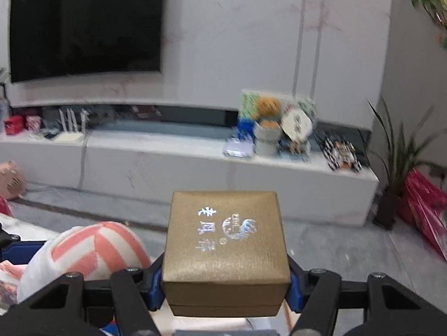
From the image, the width of the gold gift box near <224, 249> is estimated at 5.0 centimetres.
By my estimate, the gold gift box near <224, 249> is 11.0 centimetres from the camera.
